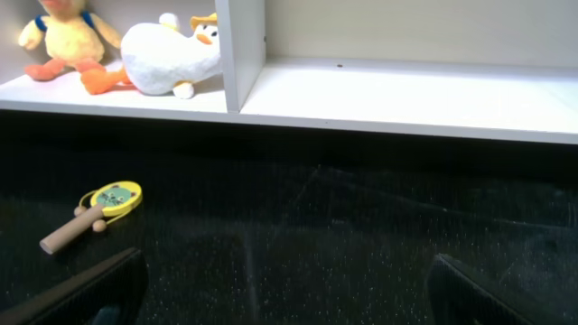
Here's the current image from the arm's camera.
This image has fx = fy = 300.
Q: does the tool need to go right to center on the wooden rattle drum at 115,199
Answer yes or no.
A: No.
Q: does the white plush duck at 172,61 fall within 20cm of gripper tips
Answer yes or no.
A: No.
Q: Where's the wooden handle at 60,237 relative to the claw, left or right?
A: Left.
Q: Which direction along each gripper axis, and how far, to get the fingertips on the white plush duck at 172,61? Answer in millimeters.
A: Left 125mm, up 23mm and forward 247mm.
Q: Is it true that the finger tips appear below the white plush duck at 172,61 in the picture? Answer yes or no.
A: Yes.
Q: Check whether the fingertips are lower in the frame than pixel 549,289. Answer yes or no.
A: No.
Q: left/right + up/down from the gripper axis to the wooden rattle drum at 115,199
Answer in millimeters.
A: Left 188mm and down 108mm.
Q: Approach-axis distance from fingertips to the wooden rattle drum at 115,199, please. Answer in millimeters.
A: 183mm.
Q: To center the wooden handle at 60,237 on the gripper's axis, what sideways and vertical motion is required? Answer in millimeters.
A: Left 211mm and down 113mm.
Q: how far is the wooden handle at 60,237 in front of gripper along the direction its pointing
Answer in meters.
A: 0.129m.
